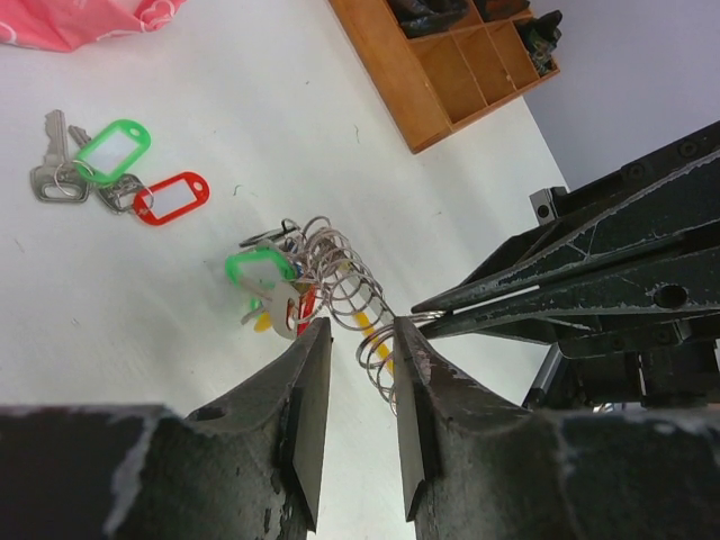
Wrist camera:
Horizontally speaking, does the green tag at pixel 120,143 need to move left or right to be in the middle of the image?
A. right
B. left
A
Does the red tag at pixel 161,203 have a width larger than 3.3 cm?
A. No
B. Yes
A
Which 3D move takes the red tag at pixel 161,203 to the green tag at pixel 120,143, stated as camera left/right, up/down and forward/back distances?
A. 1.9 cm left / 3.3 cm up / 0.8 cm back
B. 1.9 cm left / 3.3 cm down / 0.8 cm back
A
